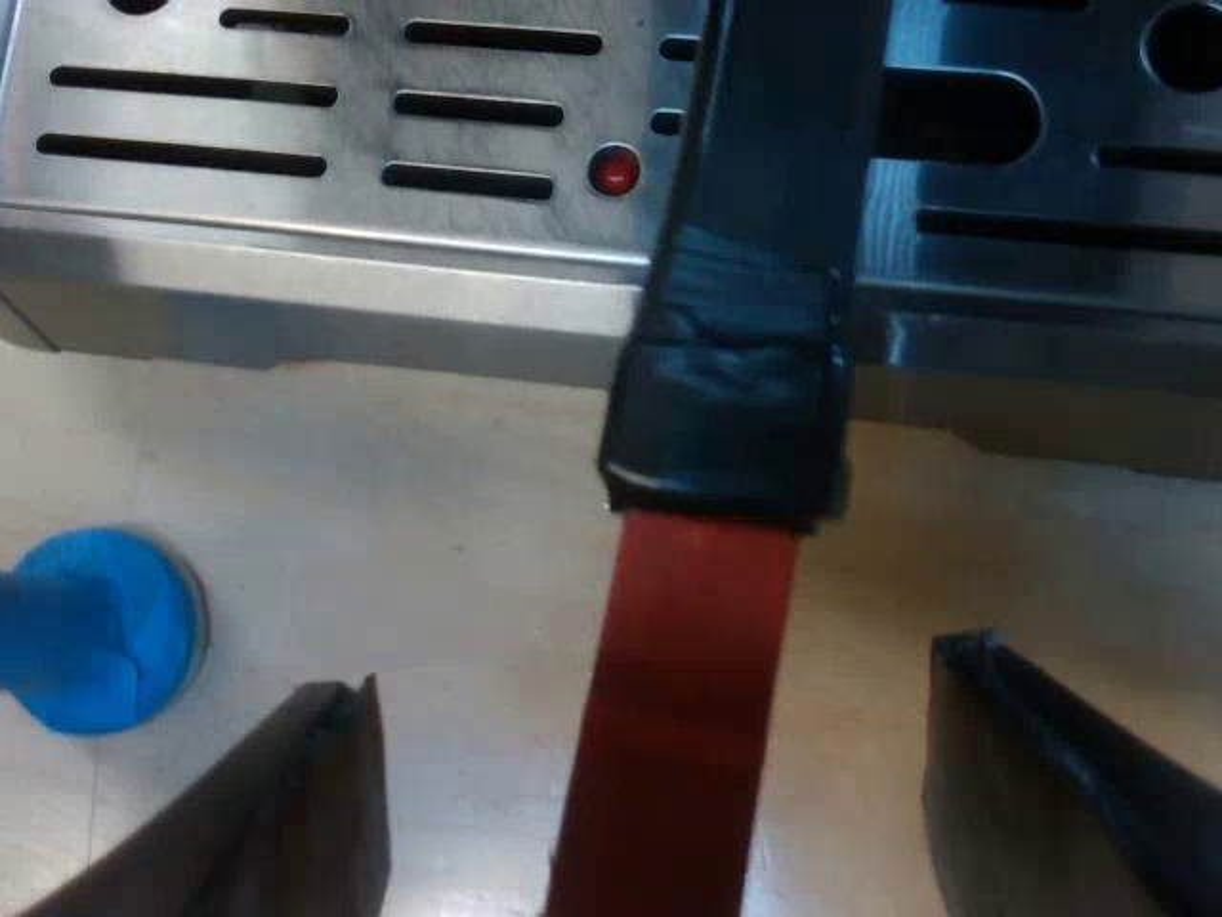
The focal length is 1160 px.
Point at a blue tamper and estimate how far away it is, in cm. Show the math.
Location: (86, 631)
Opposite edges: (104, 528), (104, 734)
Size in the image = 734 - 528 = 206 px
Physical size ≈ 4.9 cm
Depth = focal length × physical size / size in the image = 1160 × 4.9 / 206 = 27.6 cm
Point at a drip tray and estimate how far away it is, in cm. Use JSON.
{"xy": [285, 251], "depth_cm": 24.6}
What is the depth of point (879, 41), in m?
0.128
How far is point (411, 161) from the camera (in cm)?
24.4
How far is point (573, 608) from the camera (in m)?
0.284
